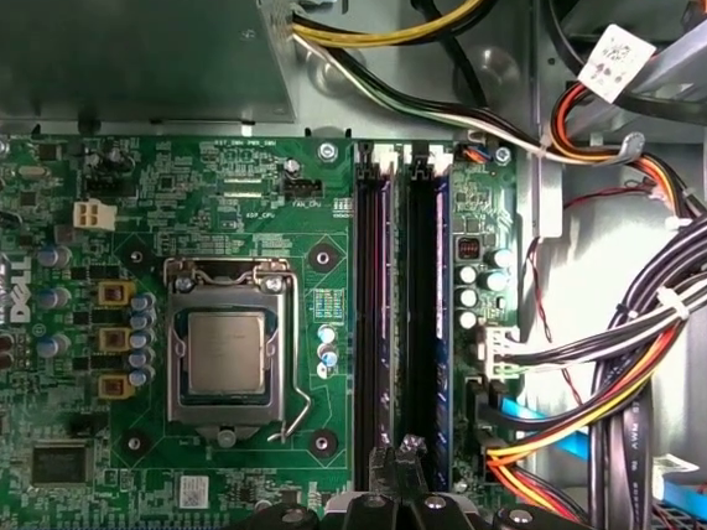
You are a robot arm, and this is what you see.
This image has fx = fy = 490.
From the look of it, the surface at (x=329, y=356) is 197 millimetres from the camera.
The straight-line distance between the surface at (x=603, y=82) and the surface at (x=103, y=406) is 212 millimetres.
From the camera's viewpoint, the farther of the surface at (x=331, y=10) and the surface at (x=693, y=199) is the surface at (x=331, y=10).
The surface at (x=103, y=406) sits 197 millimetres from the camera.
The image puts the surface at (x=514, y=260) at a depth of 197 millimetres.
